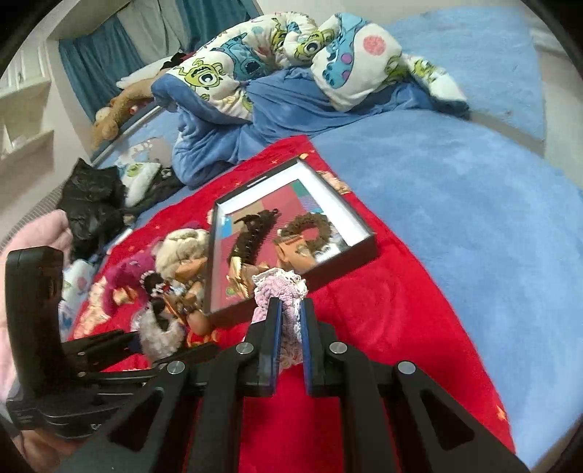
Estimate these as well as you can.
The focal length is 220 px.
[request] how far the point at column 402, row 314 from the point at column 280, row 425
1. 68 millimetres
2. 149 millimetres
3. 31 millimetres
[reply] 2
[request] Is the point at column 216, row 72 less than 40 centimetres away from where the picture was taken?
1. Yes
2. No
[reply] 2
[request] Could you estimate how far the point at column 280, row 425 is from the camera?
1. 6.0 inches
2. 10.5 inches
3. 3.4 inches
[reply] 1
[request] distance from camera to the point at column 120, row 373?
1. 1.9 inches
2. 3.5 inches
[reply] 2
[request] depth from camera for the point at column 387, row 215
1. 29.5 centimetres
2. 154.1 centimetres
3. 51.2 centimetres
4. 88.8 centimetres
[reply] 1
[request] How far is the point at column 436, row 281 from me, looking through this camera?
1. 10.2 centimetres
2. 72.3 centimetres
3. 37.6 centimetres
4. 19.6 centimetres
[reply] 4
